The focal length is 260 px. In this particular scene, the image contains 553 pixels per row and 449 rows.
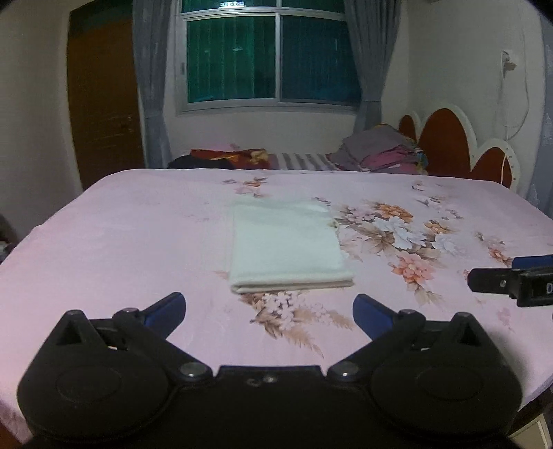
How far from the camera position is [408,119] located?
1830 mm

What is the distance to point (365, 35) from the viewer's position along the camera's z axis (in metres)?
1.563

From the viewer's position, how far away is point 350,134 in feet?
6.952

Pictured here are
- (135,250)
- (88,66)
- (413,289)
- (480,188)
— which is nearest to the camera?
(413,289)

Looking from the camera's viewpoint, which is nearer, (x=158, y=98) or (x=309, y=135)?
(x=158, y=98)

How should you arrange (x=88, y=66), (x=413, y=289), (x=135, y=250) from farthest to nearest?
1. (x=88, y=66)
2. (x=135, y=250)
3. (x=413, y=289)

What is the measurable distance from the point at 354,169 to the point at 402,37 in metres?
1.503

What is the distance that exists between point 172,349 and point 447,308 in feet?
1.268

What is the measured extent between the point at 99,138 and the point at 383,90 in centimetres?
267.3

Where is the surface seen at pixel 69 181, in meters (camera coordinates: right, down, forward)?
(-2.116, -0.550, 2.039)

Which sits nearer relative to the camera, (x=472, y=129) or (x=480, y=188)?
(x=480, y=188)

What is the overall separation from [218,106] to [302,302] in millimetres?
2076

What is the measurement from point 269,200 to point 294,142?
1690mm

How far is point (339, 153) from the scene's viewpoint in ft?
6.507

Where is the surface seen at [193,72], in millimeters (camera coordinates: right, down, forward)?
(-663, -1393, 1819)

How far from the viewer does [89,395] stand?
40 mm

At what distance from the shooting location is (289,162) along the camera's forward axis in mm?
1916

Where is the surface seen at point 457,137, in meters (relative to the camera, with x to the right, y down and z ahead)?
(1.219, -0.627, 1.264)

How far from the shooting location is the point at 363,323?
11.9 centimetres

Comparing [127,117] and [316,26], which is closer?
[316,26]

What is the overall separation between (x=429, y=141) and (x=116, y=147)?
2660mm

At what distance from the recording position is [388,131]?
5.684 ft

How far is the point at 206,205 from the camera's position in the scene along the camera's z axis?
588 millimetres
